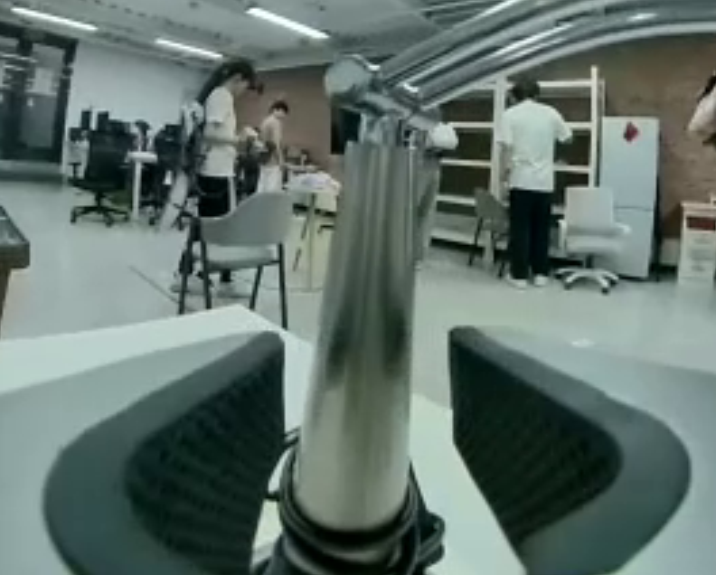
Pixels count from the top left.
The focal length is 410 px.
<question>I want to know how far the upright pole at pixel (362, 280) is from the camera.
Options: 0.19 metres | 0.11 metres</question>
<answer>0.11 metres</answer>
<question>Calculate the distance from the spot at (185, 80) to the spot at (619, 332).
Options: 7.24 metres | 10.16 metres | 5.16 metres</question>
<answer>5.16 metres</answer>
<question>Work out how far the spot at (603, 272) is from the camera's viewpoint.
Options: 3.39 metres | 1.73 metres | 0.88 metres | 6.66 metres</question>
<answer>3.39 metres</answer>
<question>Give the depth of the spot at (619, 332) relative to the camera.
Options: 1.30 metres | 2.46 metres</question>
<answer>2.46 metres</answer>
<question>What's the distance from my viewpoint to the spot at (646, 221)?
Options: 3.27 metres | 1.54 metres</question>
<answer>3.27 metres</answer>
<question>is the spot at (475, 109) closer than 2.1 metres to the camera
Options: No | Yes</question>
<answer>No</answer>
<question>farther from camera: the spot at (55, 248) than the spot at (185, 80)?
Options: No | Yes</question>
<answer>No</answer>
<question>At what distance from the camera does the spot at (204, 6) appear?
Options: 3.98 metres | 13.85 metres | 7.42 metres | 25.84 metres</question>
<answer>3.98 metres</answer>
